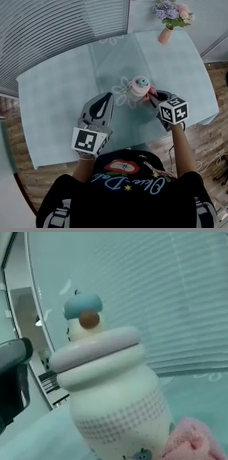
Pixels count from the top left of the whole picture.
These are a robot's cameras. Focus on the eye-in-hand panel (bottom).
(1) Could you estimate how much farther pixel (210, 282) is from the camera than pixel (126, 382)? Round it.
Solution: It's 0.29 m farther away.
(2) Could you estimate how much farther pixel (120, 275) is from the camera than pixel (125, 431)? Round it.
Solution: It's 0.52 m farther away.
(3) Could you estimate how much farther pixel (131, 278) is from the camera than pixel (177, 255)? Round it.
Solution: It's 0.14 m farther away.
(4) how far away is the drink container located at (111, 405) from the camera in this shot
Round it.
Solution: Somewhere near 0.09 m.
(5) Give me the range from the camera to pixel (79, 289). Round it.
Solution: 0.80 m, roughly.
